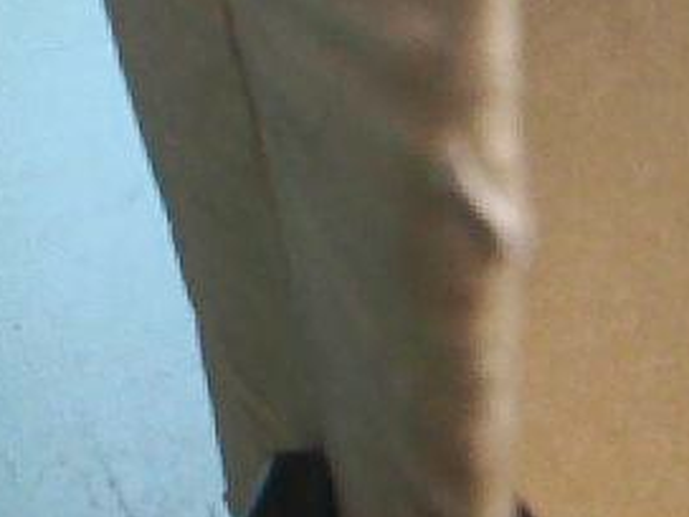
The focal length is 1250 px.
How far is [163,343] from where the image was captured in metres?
0.468

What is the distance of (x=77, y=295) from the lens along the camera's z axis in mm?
473

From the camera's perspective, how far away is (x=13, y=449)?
0.444 metres

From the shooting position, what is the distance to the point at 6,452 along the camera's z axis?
44.3cm

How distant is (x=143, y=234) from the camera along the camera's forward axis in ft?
1.607

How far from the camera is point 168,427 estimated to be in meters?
0.453
